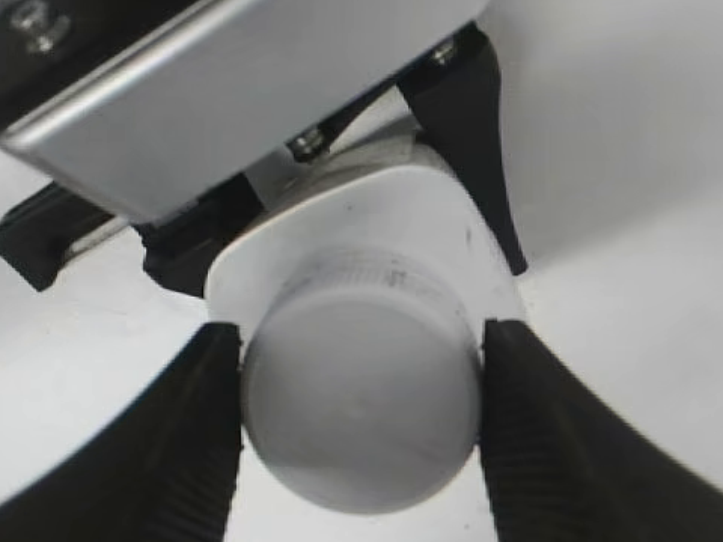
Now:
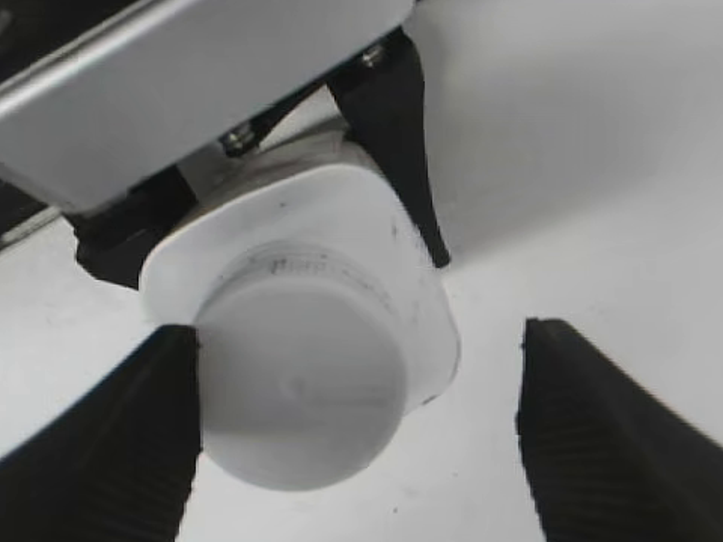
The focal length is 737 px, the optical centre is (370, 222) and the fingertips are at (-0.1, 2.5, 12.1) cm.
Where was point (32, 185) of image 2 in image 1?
[96, 195]
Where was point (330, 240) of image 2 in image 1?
[399, 245]
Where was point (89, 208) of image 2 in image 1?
[157, 217]
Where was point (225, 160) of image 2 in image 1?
[293, 165]
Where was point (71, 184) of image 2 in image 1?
[136, 193]
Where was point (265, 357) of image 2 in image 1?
[330, 372]
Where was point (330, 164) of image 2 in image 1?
[399, 166]
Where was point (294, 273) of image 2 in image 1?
[360, 281]
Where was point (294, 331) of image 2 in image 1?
[360, 344]
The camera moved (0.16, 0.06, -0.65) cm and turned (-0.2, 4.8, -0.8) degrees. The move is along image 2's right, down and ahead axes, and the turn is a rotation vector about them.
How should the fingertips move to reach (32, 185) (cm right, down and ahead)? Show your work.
Match in image 1: (96, 195)
Lens distortion: small
Without the rotation = (96, 195) rotated by (0.2, -4.8, 0.8) degrees = (24, 187)
Disparity in x = 24 - 32 = -8 px, too small to triangulate
Depth by eye ≈ 10.4 cm
Right of the camera = (x - centre x) · depth / focal length = (32 - 370) · 10.4 / 737 = -4.8 cm
Down from the camera = (y - centre y) · depth / focal length = (185 - 222) · 10.4 / 737 = -0.5 cm
From the fingertips = (right, down, depth) - fingertips = (-4.8, -0.5, 10.4) - (-0.1, 2.5, 12.1) = (-4.7, -3.0, -1.7) cm
If I closed now, would that point be between the fingertips? no
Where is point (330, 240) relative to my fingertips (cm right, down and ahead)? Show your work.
Match in image 1: (399, 245)
Lens distortion: small
Without the rotation = (399, 245) rotated by (0.2, -4.8, 0.8) degrees = (337, 242)
Disparity in x = 337 - 330 = 7 px, too small to triangulate
Depth by eye ≈ 13.7 cm
Right of the camera = (x - centre x) · depth / focal length = (330 - 370) · 13.7 / 737 = -0.7 cm
Down from the camera = (y - centre y) · depth / focal length = (240 - 222) · 13.7 / 737 = 0.3 cm
From the fingertips = (right, down, depth) - fingertips = (-0.7, 0.3, 13.7) - (-0.1, 2.5, 12.1) = (-0.6, -2.2, 1.6) cm
If I closed now, would that point be between the fingertips? no
